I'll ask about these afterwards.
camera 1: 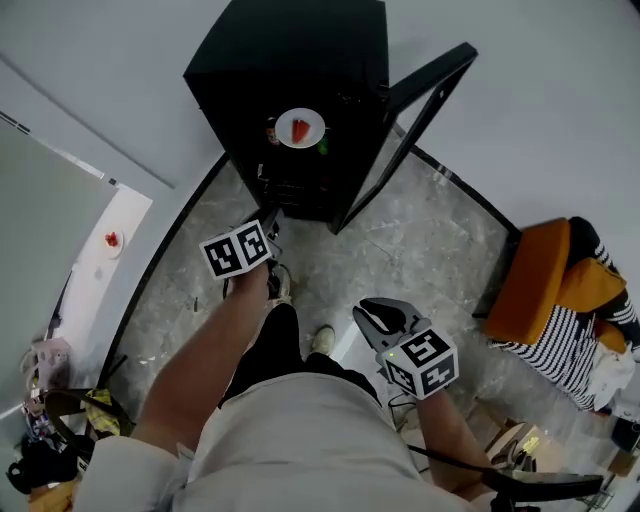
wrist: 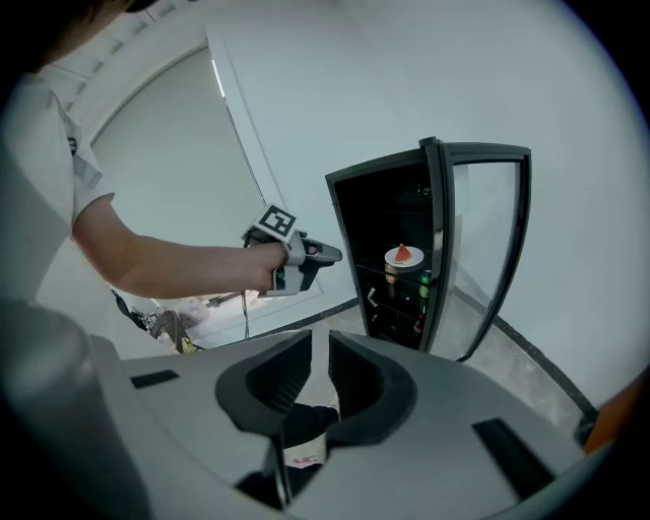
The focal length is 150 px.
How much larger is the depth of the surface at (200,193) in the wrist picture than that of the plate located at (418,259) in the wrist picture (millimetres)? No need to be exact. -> 307 mm.
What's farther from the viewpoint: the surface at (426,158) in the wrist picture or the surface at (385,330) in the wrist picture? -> The surface at (385,330) in the wrist picture.
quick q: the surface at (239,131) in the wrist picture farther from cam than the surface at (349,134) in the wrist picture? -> No.
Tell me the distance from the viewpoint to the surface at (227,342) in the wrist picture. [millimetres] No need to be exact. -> 1227 mm.
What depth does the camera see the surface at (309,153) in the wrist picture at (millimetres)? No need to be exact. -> 790 mm.
